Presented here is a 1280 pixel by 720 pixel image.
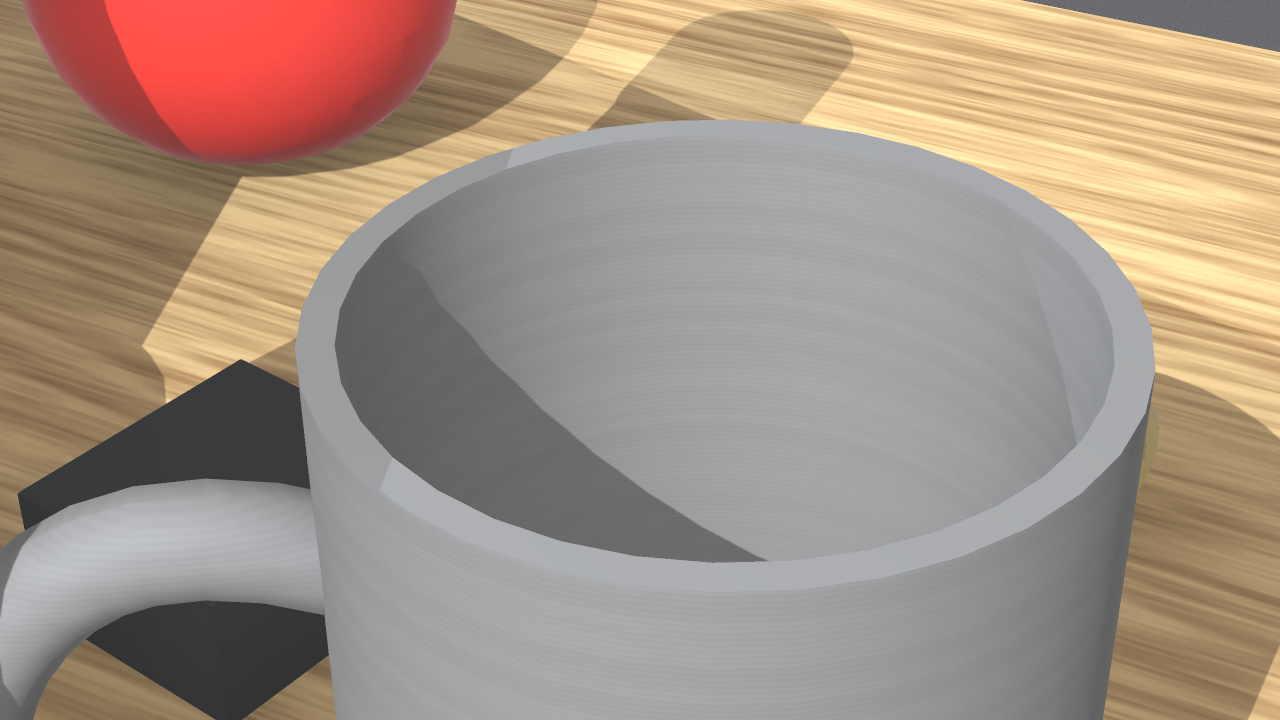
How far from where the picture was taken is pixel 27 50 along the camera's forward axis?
1.457 ft

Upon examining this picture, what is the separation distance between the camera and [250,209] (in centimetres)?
39.1

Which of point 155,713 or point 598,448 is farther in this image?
point 155,713

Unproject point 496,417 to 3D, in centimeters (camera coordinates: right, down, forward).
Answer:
(-1.3, 0.5, 20.4)

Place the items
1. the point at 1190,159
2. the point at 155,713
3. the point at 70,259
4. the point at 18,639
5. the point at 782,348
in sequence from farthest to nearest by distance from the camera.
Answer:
the point at 1190,159, the point at 70,259, the point at 155,713, the point at 782,348, the point at 18,639

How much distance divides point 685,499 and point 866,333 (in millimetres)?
28

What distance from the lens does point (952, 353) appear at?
0.20 m

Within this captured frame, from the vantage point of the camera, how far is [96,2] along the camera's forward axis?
14.28 inches

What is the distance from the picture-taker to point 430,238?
18.7cm

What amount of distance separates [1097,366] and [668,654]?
48 millimetres

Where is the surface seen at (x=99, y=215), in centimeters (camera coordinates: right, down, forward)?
(-9.5, -2.5, 38.9)

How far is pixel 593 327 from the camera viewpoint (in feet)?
0.67

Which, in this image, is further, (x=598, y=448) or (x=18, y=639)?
(x=598, y=448)

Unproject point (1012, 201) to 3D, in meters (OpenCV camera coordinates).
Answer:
(0.031, -0.013, 0.186)

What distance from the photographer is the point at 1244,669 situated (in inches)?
11.39

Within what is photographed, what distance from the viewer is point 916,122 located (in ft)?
1.37

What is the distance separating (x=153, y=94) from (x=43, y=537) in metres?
0.21

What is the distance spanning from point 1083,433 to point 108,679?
0.511 ft

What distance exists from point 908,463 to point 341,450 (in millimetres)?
69

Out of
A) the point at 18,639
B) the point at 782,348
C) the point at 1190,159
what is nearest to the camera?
the point at 18,639

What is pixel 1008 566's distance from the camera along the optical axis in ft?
0.49

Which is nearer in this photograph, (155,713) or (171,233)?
(155,713)

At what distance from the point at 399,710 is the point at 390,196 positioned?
238 mm
